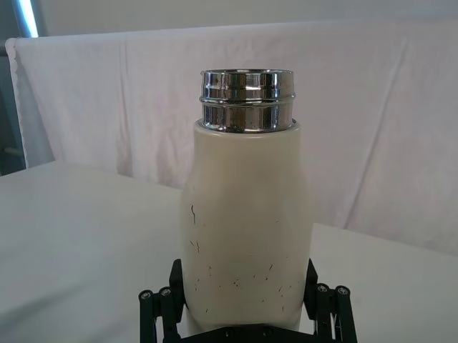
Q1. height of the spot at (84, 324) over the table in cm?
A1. 0.0 cm

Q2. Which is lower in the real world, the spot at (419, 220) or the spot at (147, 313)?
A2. The spot at (419, 220)

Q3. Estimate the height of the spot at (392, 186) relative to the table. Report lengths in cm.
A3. 6.8 cm

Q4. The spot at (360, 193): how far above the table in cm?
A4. 4.7 cm

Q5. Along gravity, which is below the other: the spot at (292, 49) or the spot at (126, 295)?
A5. The spot at (126, 295)

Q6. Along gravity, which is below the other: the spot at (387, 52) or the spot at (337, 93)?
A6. The spot at (337, 93)

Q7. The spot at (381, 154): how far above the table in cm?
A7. 11.7 cm

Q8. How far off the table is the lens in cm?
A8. 23.9 cm

